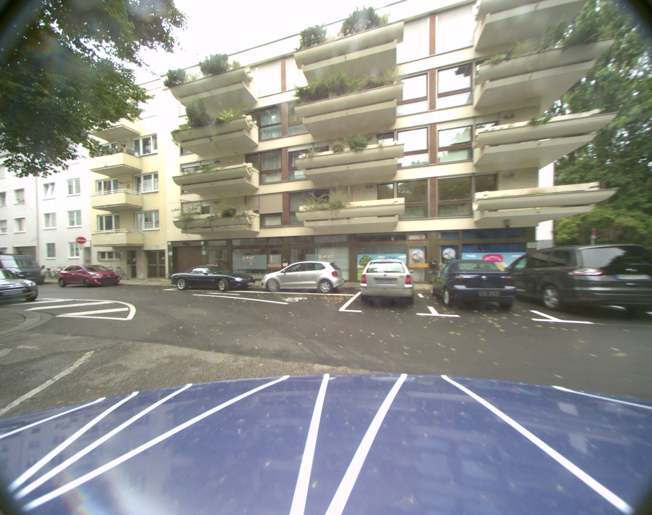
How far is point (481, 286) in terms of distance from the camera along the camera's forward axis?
19.9 ft

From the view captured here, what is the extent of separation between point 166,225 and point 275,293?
12.1 metres

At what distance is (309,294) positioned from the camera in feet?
35.1

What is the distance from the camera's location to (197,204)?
16043 mm

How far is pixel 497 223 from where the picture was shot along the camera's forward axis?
35.7ft

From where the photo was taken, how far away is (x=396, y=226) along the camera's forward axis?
39.6 ft

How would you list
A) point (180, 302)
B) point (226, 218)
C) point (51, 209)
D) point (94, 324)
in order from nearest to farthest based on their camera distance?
1. point (94, 324)
2. point (180, 302)
3. point (226, 218)
4. point (51, 209)

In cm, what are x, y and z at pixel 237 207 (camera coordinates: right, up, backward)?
(-506, 298, -1297)

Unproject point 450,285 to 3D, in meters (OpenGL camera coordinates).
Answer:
(3.52, -0.73, -6.54)

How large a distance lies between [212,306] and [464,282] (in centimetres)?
803

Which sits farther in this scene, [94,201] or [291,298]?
[94,201]

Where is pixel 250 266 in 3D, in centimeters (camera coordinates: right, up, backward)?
(-498, -39, -1487)

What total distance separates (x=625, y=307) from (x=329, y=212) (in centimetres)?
977

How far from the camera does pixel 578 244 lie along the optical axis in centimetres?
2763

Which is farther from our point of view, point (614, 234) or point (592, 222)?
point (592, 222)

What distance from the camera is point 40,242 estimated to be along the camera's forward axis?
71.2ft

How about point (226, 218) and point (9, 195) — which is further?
point (9, 195)

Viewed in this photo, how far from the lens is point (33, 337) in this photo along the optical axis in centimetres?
535

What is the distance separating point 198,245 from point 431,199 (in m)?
15.2

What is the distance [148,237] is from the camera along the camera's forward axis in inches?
684

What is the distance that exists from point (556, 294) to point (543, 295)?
20.5 inches

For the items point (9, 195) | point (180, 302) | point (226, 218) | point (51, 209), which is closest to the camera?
point (180, 302)

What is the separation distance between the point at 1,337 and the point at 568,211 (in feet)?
59.0
